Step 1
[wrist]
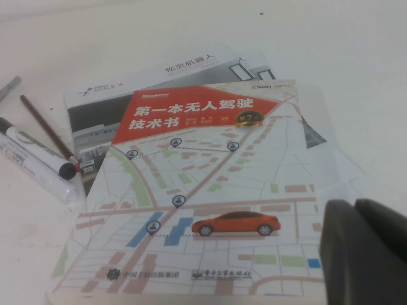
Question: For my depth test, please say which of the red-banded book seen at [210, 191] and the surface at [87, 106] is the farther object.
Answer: The surface at [87, 106] is the more distant one.

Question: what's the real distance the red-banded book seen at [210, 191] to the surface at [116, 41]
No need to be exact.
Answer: Looks like 406 millimeters.

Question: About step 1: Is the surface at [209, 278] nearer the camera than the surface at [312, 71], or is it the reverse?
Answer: Closer: the surface at [209, 278]

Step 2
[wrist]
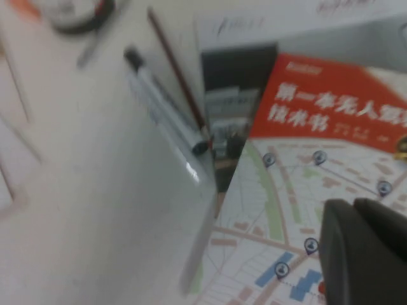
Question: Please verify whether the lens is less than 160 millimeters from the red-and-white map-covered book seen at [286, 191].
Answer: nope

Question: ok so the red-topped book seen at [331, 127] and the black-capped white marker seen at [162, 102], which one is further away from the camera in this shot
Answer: The black-capped white marker is the more distant one.

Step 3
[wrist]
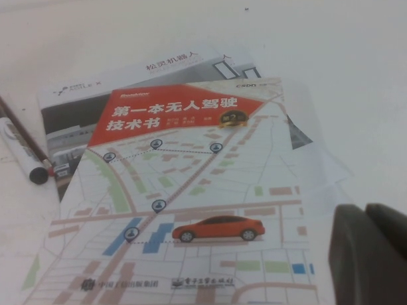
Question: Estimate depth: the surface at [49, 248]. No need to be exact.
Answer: About 279 millimeters from the camera.

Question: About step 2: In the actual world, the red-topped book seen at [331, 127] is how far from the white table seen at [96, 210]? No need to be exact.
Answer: Somewhere around 230 millimeters.

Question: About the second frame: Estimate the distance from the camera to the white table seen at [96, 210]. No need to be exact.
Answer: Depth: 369 millimeters.

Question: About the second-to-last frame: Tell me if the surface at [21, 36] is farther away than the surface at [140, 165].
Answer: yep

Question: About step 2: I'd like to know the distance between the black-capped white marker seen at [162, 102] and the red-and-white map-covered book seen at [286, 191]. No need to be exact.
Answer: About 159 millimeters apart.

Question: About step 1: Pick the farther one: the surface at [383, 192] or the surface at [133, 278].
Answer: The surface at [383, 192] is more distant.

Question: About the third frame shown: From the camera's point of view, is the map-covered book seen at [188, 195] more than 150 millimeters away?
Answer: yep

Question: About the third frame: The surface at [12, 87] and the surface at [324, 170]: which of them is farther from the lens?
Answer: The surface at [12, 87] is further away.

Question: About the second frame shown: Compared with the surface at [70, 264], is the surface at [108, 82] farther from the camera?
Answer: yep

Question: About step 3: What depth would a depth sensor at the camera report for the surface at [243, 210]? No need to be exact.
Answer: Maybe 284 millimeters.

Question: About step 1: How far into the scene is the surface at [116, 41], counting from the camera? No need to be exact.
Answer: The camera is 621 millimeters from the surface at [116, 41].

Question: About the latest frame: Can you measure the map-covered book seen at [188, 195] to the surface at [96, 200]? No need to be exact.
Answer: Around 72 millimeters, point to point.

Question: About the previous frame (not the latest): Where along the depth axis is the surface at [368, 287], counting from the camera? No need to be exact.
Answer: Estimated at 69 millimeters.

